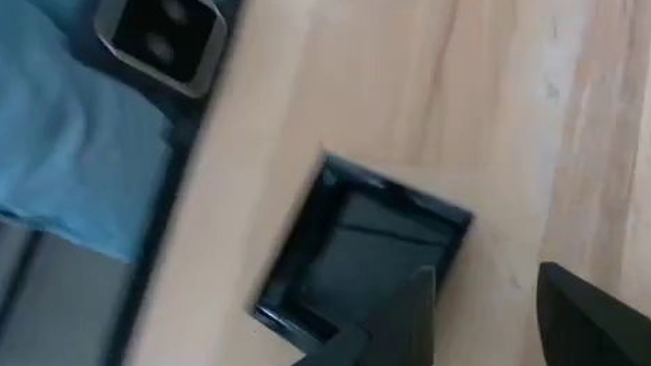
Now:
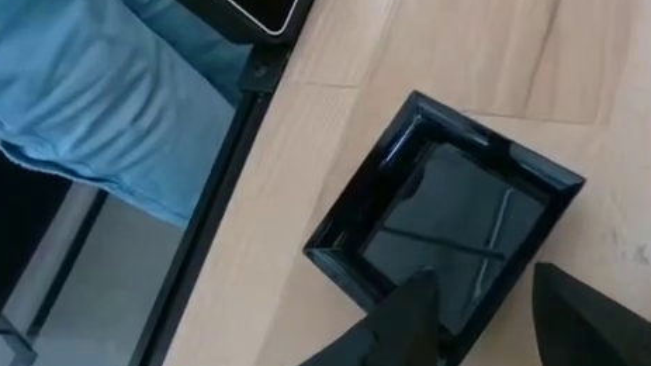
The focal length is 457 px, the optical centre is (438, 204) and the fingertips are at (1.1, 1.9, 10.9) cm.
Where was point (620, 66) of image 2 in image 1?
[494, 118]
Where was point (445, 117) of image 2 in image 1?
[355, 173]
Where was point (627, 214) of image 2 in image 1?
[503, 247]
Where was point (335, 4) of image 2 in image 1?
[246, 68]
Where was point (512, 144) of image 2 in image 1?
[414, 190]
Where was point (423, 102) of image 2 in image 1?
[335, 161]
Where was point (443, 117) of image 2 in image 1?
[354, 173]
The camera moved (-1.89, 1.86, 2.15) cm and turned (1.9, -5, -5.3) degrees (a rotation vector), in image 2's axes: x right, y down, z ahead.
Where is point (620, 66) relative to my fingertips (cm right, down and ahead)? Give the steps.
Match in image 1: (494, 118)
Lens distortion: small
With the camera's turn undone = (494, 118) rotated by (-1.9, 5, 5.3) degrees = (542, 140)
Shift in x = 542 - 620 = -78 px
Pixels from centre = 542 - 438 = 104 px
Depth = (focal length * move right - pixels from centre * move ahead) / shift = (457 * (-1.89) - 104 * 2.15) / (-78) = (-863.73 - 223.6) / (-78) = -1087.33 / (-78) = 13.9 cm
Right of the camera = (x - centre x) * depth / focal length = (620 - 438) * 13.9 / 457 = 5.5 cm
Down from the camera = (y - centre y) * depth / focal length = (66 - 204) * 13.9 / 457 = -4.2 cm
Offset = (right, down, depth) - fingertips = (5.5, -4.2, 13.9) - (1.1, 1.9, 10.9) = (4.4, -6.1, 3.0) cm
Is that point where the fingertips would close? no
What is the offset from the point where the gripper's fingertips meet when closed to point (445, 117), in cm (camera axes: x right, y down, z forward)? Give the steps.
Match in image 1: (355, 173)
Lens distortion: small
With the camera's turn undone = (355, 173) rotated by (-1.9, 5, 5.3) degrees = (398, 183)
Shift in y = 183 - 117 = 66 px
Pixels from centre = 183 - 204 = -21 px
Depth = (focal length * move down - pixels from centre * move ahead) / shift = (457 * 1.86 - (-21) * 2.15) / 66 = (850.02 - (-45.15)) / 66 = 895.17 / 66 = 13.6 cm
Right of the camera = (x - centre x) * depth / focal length = (445 - 438) * 13.6 / 457 = 0.2 cm
Down from the camera = (y - centre y) * depth / focal length = (117 - 204) * 13.6 / 457 = -2.6 cm
Offset = (right, down, depth) - fingertips = (0.2, -2.6, 13.6) - (1.1, 1.9, 10.9) = (-0.9, -4.5, 2.7) cm
Is that point where the fingertips would close? no
